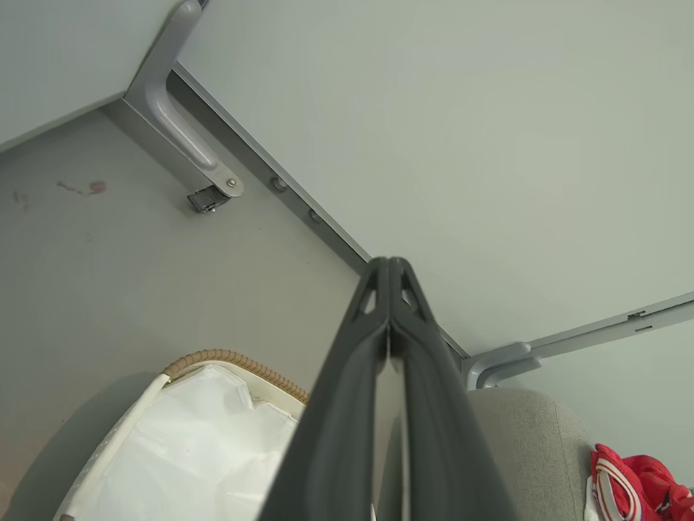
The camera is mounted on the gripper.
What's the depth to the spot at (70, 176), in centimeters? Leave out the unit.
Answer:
50.5
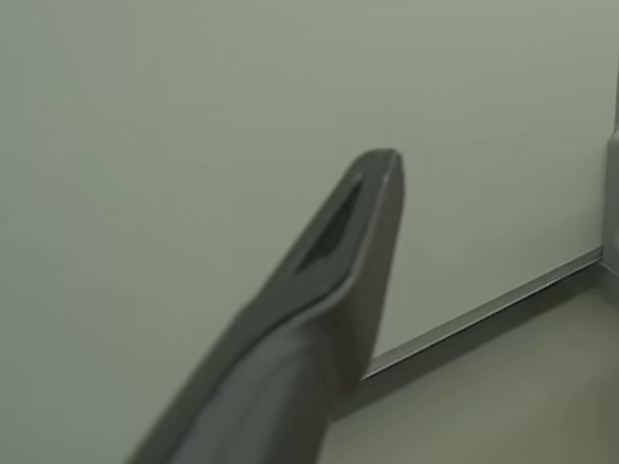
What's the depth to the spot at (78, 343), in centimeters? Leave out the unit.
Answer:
64.6
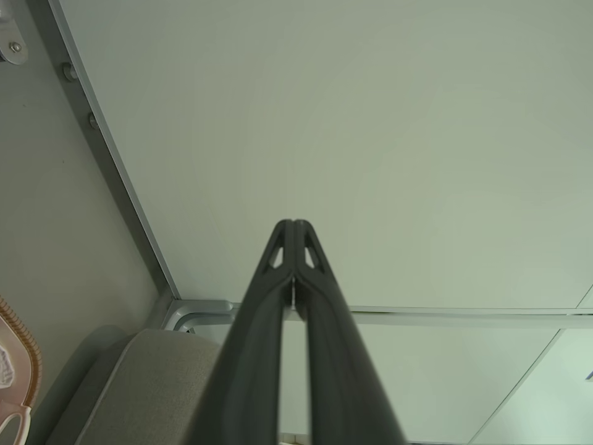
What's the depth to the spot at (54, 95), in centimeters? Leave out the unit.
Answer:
55.4
